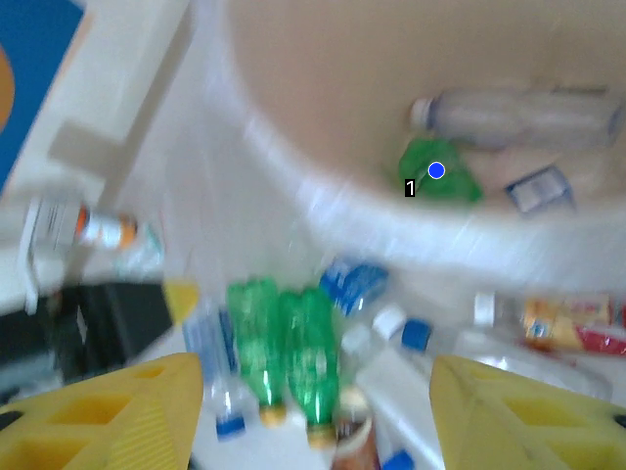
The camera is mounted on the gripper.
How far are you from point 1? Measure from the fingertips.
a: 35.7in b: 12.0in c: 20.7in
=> b
